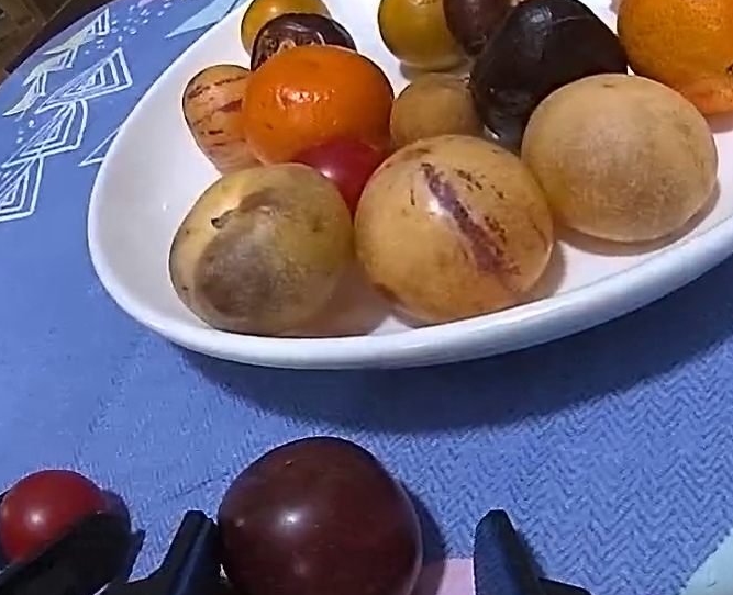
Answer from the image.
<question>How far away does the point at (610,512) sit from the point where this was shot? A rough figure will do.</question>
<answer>5 inches</answer>
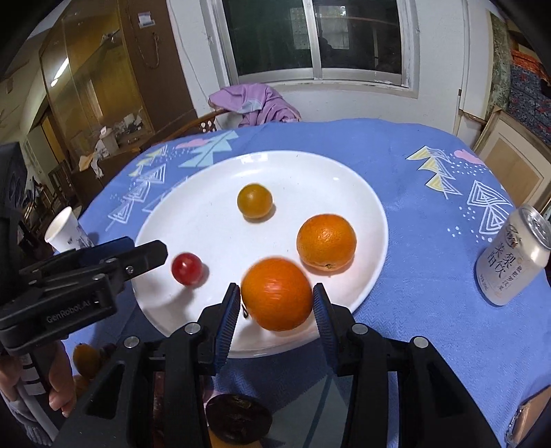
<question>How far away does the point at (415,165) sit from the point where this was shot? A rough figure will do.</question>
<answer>11 inches</answer>
